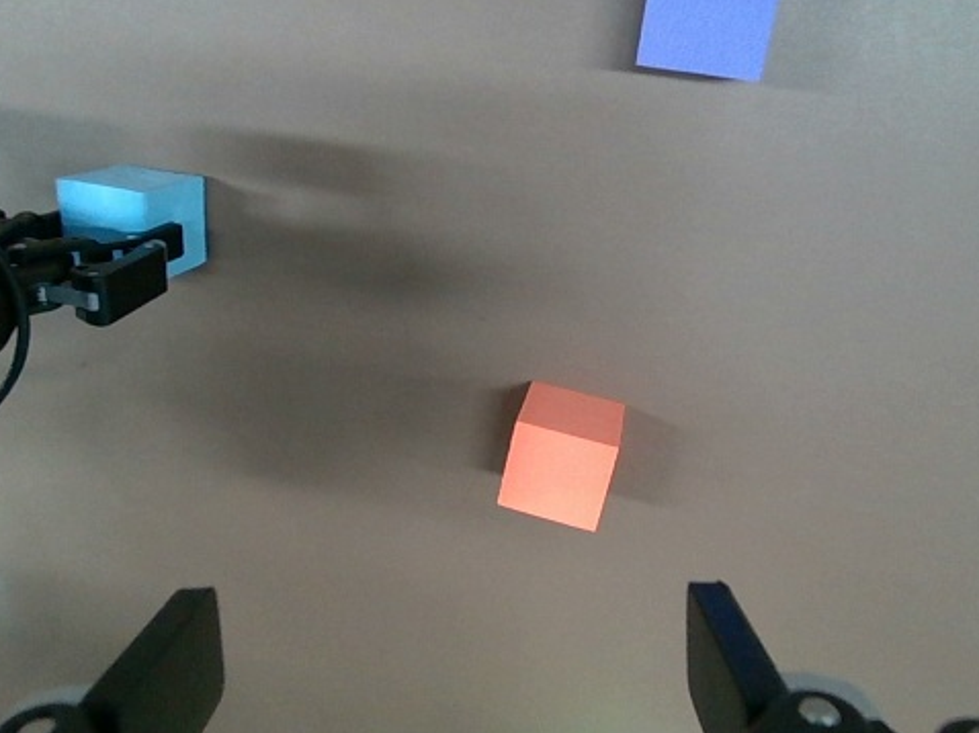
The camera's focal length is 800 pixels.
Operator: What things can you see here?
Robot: Three colored blocks and robot grippers.
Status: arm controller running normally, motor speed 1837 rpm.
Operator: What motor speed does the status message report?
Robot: The reported motor speed is 1837 rpm.
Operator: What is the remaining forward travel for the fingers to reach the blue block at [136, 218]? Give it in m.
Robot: About 0.311 m.
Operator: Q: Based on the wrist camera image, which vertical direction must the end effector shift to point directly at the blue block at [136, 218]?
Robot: Up.
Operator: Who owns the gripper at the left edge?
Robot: I can't tell from the photo who owns it.
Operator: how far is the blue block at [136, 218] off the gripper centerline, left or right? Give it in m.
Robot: 0.203 m left.
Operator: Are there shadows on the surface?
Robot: Yes, several soft ones.
